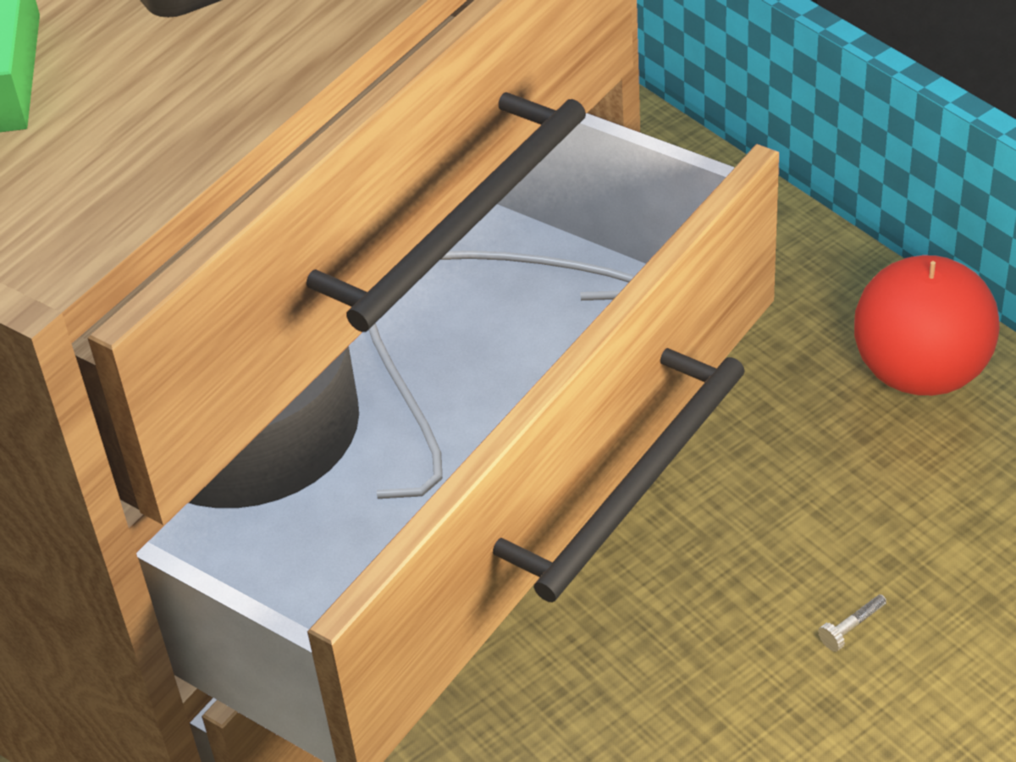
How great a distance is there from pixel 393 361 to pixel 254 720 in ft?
0.696

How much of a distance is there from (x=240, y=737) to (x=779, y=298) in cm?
45.9

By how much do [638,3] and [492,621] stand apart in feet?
1.947

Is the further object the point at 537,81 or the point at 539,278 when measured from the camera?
the point at 539,278

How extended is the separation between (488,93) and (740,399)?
33.8cm

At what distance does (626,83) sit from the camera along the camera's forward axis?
96.9 centimetres

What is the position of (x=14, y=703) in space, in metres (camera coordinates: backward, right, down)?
(-0.923, -0.227, 0.148)

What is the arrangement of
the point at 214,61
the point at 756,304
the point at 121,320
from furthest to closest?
the point at 756,304, the point at 214,61, the point at 121,320

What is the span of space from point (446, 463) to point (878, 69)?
0.399 m

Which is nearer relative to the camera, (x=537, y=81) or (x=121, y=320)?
(x=121, y=320)

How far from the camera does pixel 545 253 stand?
102.2cm

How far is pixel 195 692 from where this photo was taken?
2.780ft

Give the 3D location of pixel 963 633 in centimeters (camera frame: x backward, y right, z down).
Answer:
(-99.7, 22.6, 12.6)

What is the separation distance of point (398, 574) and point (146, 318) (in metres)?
0.140

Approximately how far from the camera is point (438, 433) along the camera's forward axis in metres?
0.938

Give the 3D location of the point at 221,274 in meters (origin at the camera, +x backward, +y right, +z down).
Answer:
(-0.731, -0.104, -0.039)

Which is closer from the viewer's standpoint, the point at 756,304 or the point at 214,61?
the point at 214,61

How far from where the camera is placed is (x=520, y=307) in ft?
3.264

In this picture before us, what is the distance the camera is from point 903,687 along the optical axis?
97.7 centimetres

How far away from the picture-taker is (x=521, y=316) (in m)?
0.991

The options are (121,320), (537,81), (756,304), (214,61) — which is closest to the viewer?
(121,320)

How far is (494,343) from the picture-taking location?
0.978 metres

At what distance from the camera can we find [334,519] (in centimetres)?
90.5
